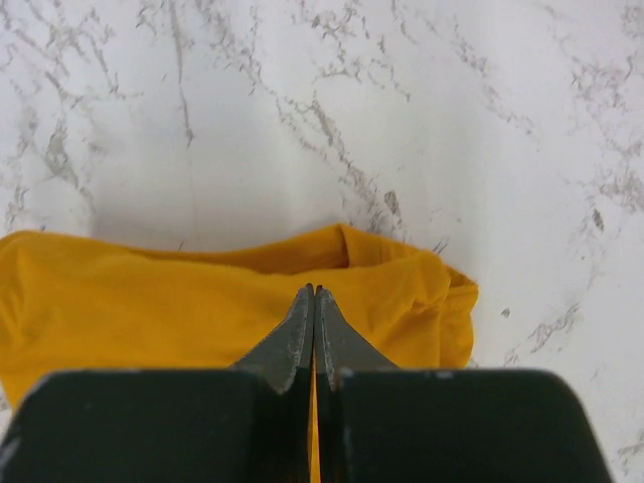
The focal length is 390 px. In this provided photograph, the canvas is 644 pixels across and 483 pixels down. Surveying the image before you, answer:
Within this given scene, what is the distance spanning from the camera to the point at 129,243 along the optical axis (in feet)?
0.720

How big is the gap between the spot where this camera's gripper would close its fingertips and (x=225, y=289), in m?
0.038

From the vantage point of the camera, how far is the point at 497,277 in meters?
0.234

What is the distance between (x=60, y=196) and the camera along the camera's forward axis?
0.710 ft

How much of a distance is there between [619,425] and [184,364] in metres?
0.262

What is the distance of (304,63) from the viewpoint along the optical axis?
0.735 feet

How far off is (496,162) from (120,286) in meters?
0.210

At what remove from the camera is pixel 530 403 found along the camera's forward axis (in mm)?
32

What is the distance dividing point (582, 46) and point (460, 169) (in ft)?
0.351

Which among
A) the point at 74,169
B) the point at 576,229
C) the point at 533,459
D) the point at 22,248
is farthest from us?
the point at 576,229

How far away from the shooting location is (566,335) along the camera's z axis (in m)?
0.238

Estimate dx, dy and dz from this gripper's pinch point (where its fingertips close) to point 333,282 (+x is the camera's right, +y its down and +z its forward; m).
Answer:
(0.008, -0.002, 0.036)

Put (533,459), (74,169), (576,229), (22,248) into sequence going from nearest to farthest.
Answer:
(533,459) < (22,248) < (74,169) < (576,229)

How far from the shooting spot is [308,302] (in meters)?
0.127

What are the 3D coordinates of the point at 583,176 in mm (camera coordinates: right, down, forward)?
(160, -40, 237)

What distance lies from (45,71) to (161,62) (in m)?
0.063

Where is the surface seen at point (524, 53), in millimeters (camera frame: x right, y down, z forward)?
(123, -113, 233)

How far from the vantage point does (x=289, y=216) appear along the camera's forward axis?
0.739ft

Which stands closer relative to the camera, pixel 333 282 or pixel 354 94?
pixel 333 282

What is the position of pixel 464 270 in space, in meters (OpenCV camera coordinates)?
(0.086, 0.016, 0.233)

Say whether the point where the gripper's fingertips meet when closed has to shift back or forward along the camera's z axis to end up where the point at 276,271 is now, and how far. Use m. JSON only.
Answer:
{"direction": "forward", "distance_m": 0.063}

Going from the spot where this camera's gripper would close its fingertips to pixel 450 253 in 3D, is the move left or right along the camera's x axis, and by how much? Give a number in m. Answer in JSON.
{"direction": "right", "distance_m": 0.079}

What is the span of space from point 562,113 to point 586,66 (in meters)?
0.032

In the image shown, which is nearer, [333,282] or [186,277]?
[186,277]

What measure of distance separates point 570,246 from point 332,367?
220 mm

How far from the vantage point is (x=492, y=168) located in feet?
0.764

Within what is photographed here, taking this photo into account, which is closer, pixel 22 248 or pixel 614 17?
pixel 22 248
